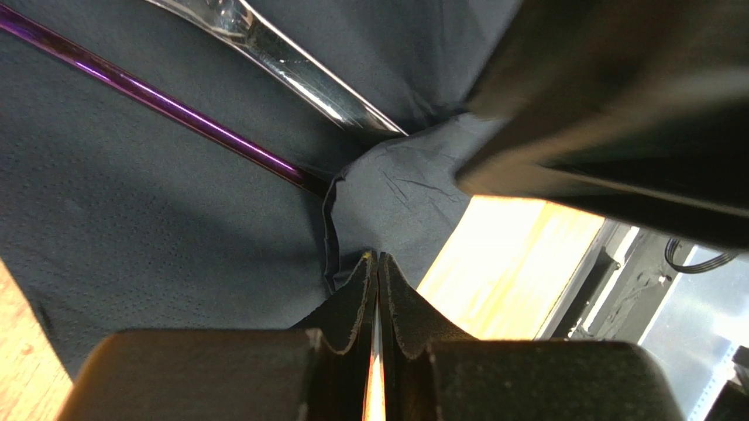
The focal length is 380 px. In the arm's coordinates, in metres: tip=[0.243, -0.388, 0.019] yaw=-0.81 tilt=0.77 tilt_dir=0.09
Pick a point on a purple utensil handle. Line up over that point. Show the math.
Purple utensil handle: at (138, 94)
Where the gripper would land: (368, 255)
Gap right in the image ~ -0.072 m
Gap up in the image ~ 0.063 m
Image right, in the arm's axes = (cos(yaw), sin(yaw)) = (cos(-0.81), sin(-0.81)) = (0.689, -0.724)
Image up, in the arm's axes = (-sin(yaw), cos(yaw)) = (0.724, 0.689)
Move = gap right * image right + gap up * image up = -0.072 * (0.689, -0.724) + 0.063 * (0.724, 0.689) = (-0.004, 0.096) m
Goal = tip + move = (0.243, -0.388) + (-0.004, 0.096) = (0.239, -0.292) m
Length of the move = sqrt((-0.004)**2 + 0.096**2) = 0.096 m
Lined up already (within 0.02 m)? 0.096 >= 0.02, so no
